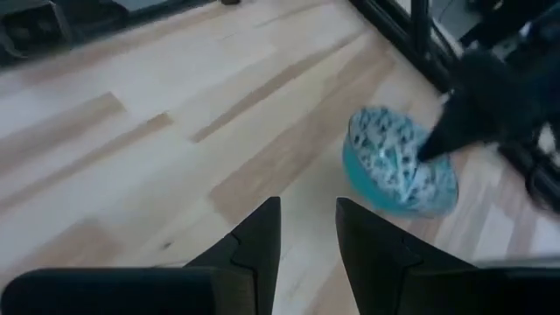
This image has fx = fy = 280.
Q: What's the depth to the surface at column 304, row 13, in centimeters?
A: 41.3 cm or so.
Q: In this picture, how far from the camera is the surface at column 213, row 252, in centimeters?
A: I'd estimate 6.5 cm.
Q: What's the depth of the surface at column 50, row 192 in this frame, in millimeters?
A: It's roughly 211 mm from the lens.
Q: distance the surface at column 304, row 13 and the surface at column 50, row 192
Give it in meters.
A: Around 0.377 m, point to point.
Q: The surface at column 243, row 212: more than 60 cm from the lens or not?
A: No.
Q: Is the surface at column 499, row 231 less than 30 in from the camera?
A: Yes.
